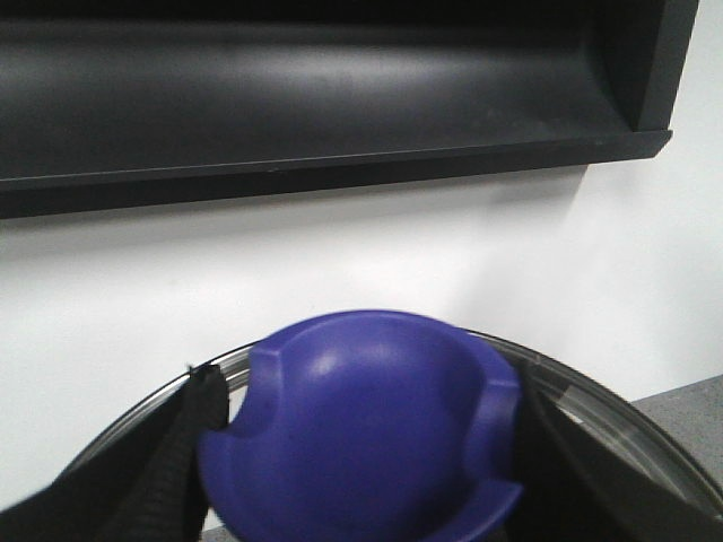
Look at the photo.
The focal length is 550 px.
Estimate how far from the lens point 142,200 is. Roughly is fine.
Approximately 319 mm
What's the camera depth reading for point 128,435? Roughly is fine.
Approximately 75 mm
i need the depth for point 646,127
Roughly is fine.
Approximately 445 mm
